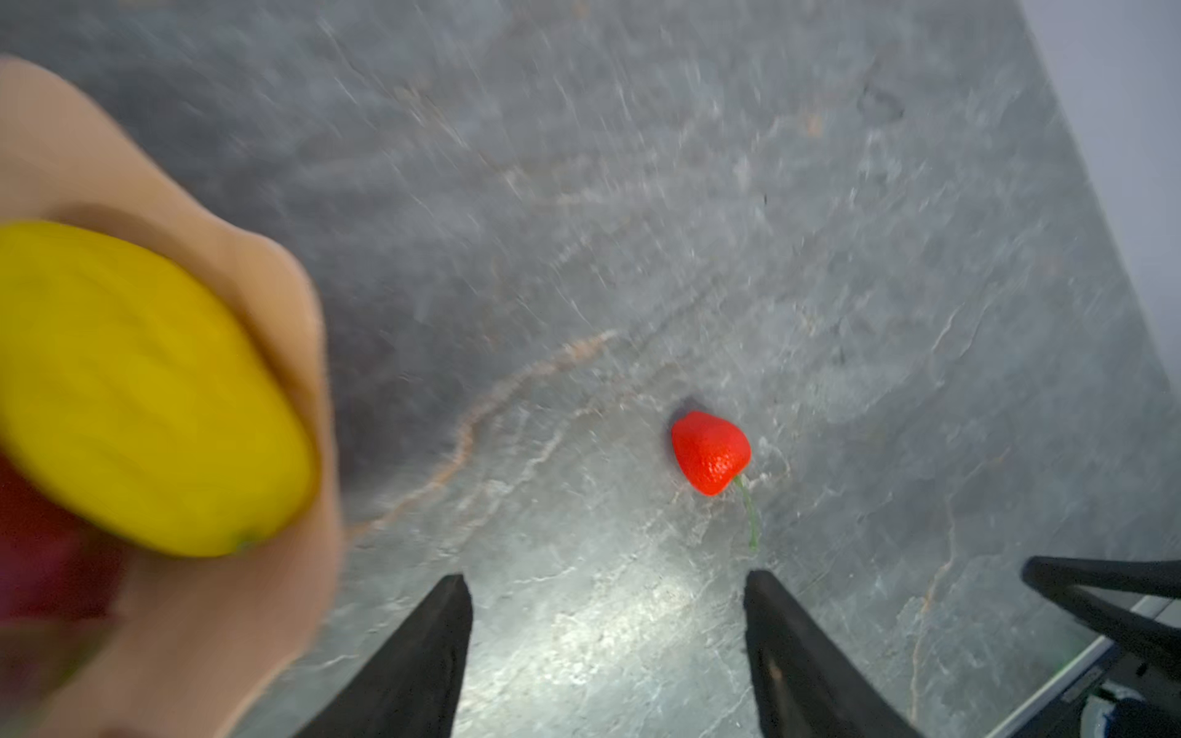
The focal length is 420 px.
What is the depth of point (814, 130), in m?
0.316
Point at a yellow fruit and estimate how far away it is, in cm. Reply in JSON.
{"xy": [149, 424], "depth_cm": 11.8}
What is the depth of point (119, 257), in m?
0.133
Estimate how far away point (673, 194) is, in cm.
27.3
